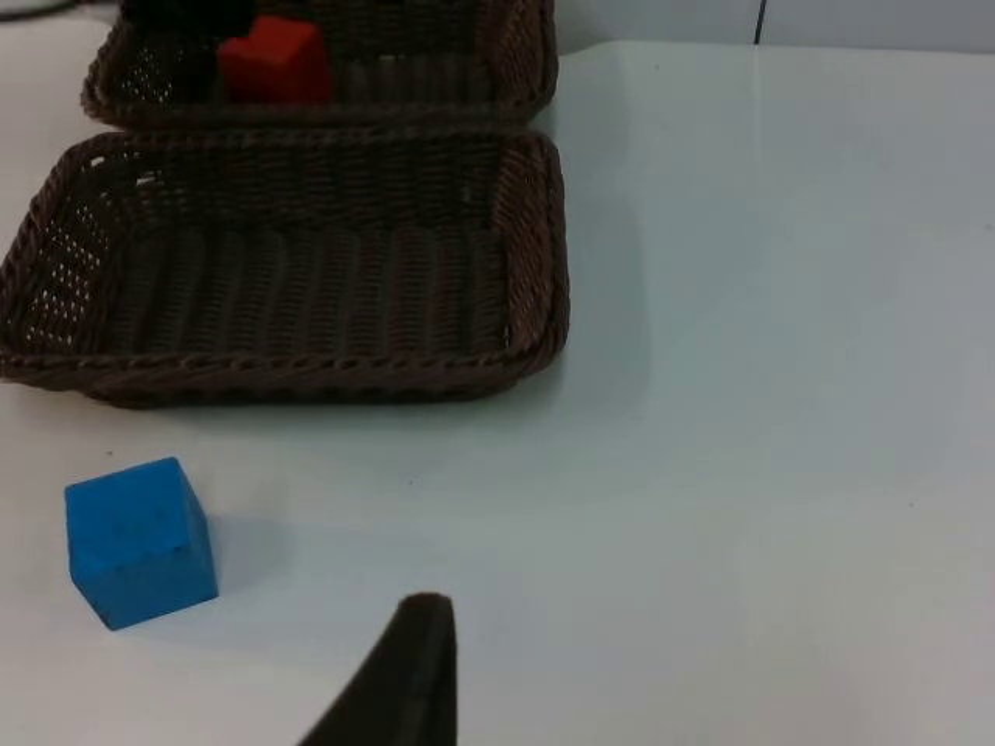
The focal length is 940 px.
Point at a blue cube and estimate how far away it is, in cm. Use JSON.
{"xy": [140, 543], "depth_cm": 40.6}
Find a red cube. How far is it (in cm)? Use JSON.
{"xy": [275, 61], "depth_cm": 60.9}
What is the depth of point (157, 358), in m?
0.45
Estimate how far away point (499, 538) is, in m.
0.46
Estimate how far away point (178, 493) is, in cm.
42.2
